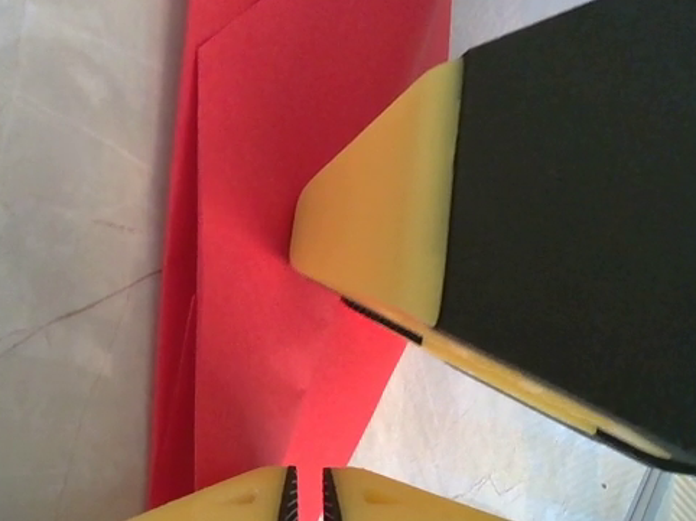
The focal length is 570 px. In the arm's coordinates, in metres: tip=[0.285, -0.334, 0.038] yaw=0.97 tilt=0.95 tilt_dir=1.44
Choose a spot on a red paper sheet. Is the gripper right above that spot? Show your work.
Red paper sheet: pixel (311, 26)
Spot straight below the gripper: (235, 468)
Gap right in the picture ≈ 0.015 m
Gap up in the picture ≈ 0.081 m
Picture right, in the arm's axes = (cos(yaw), sin(yaw)) = (cos(0.97), sin(0.97)) = (0.565, 0.825)
Picture up, in the arm's axes = (-sin(yaw), cos(yaw)) = (-0.825, 0.565)
Move = gap right × picture right + gap up × picture up = 0.015 × (0.565, 0.825) + 0.081 × (-0.825, 0.565) = (-0.058, 0.058) m
New position = tip + move = (0.285, -0.334) + (-0.058, 0.058) = (0.227, -0.276) m
Distance to move = √((-0.058)² + 0.058²) = 0.082 m
Lined up (within 0.02 m)? 0.082 ≥ 0.02, so no
